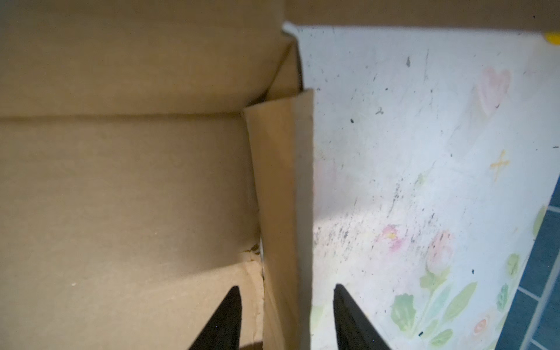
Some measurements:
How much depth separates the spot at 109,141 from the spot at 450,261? approx. 10.9 centimeters
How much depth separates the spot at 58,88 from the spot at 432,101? approx. 6.3 centimeters
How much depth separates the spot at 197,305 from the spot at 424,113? approx. 2.2 centimeters
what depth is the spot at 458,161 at approx. 15.8 centimeters
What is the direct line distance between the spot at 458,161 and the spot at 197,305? approx. 21.1 centimeters
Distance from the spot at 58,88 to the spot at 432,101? approx. 19.4 centimeters
